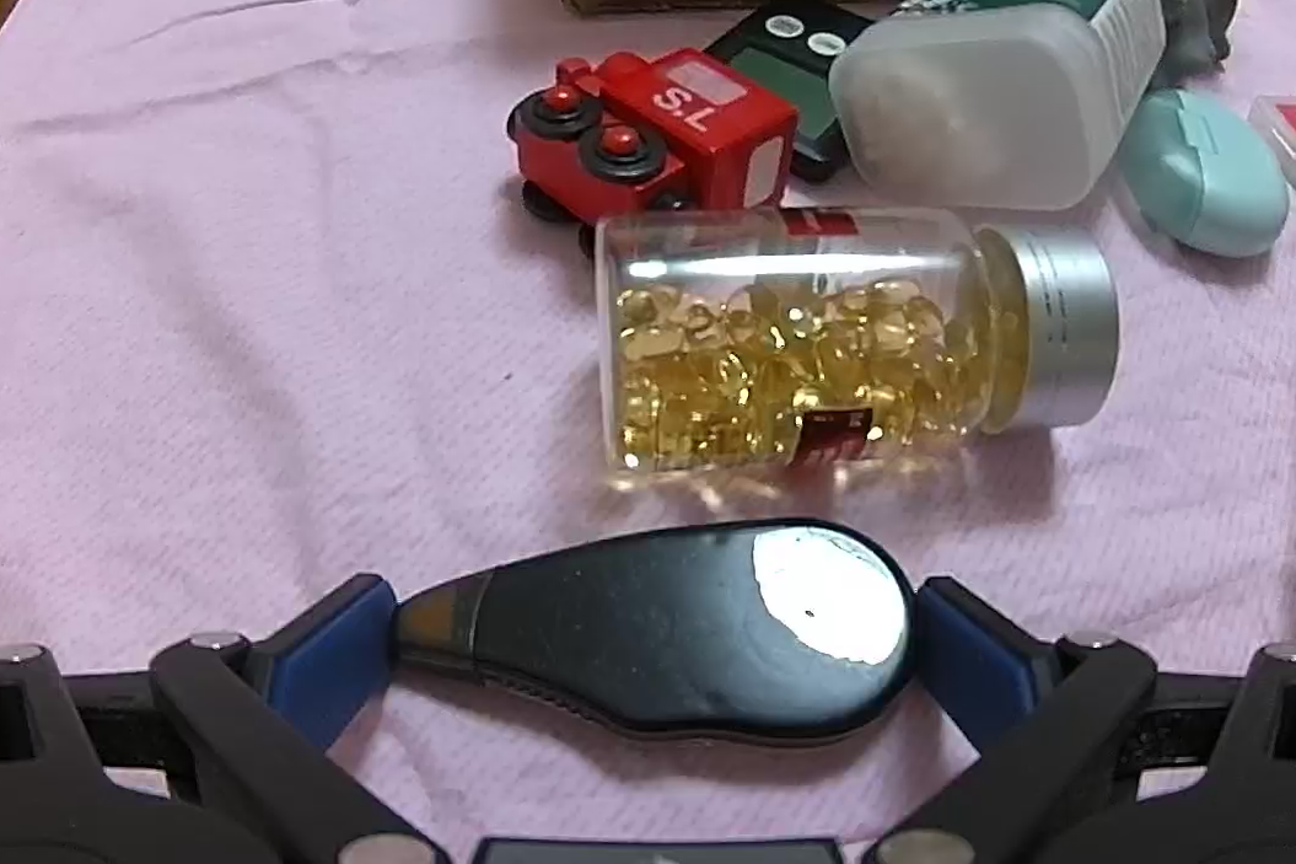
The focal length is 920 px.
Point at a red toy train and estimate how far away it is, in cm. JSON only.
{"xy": [616, 137], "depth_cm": 18.4}
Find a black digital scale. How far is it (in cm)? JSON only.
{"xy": [792, 37], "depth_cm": 24.5}
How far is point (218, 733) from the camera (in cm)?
7.5
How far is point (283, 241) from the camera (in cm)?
20.8
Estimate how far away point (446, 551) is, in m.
0.163
